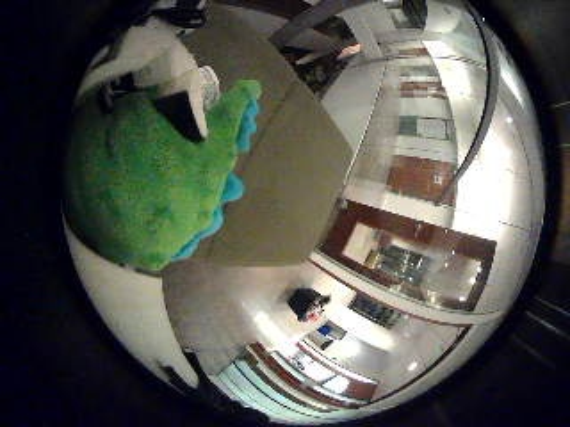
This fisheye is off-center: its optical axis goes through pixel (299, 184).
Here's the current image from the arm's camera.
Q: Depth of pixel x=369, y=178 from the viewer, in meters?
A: about 1.673 m
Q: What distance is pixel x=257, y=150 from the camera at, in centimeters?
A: about 38.8 cm
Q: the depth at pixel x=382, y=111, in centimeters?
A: about 206.8 cm
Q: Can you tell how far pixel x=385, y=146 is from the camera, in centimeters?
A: about 173.8 cm
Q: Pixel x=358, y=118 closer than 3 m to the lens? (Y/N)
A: Y
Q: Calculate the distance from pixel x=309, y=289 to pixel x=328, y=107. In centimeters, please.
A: about 375.7 cm
